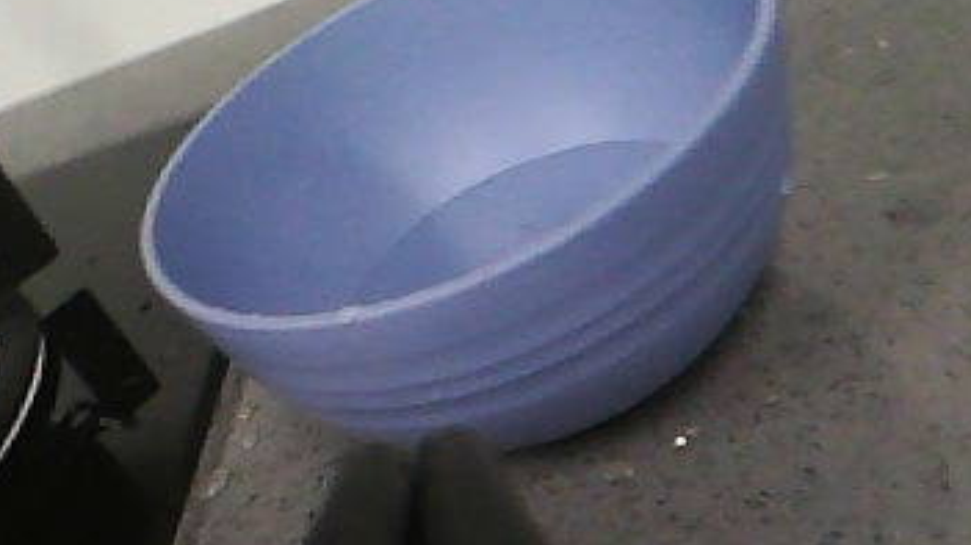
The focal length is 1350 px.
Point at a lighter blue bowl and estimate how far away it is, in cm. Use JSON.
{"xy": [485, 206], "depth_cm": 36.3}
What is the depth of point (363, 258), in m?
0.359
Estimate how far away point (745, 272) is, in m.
0.262
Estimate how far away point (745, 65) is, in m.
0.242
